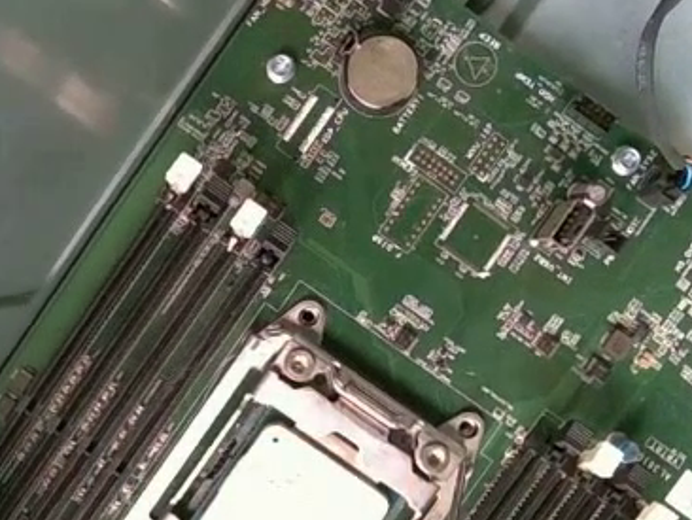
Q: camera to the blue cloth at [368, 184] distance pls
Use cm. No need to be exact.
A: The camera can't see the blue cloth from here.
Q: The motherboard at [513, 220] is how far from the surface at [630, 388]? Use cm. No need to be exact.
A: Just about 6cm.
